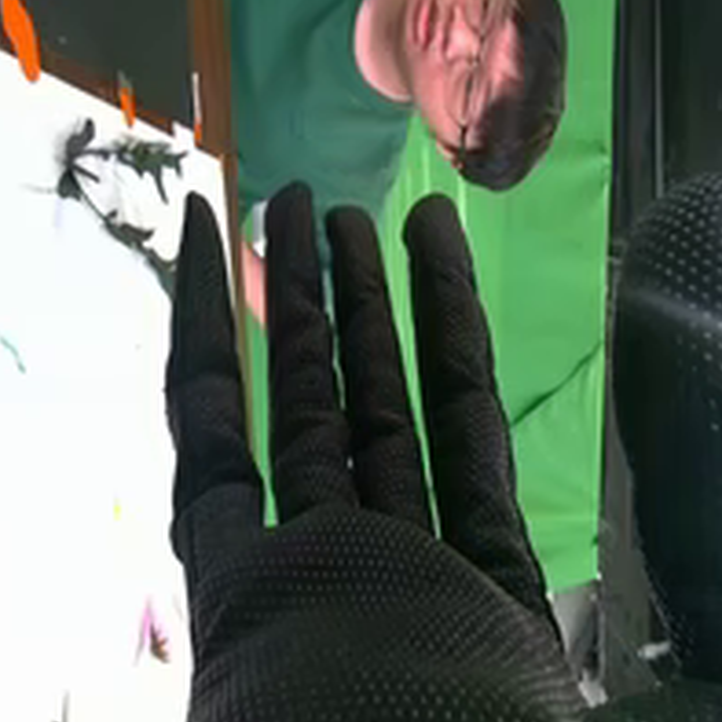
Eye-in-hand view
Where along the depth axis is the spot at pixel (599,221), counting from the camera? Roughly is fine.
154 centimetres
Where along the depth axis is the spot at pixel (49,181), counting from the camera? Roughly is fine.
19 centimetres
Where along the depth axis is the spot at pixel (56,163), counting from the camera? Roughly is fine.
20 centimetres
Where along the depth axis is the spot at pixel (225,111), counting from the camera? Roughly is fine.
50 centimetres
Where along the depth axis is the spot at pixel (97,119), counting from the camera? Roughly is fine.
23 centimetres
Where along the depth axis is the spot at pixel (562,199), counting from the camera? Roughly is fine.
151 centimetres
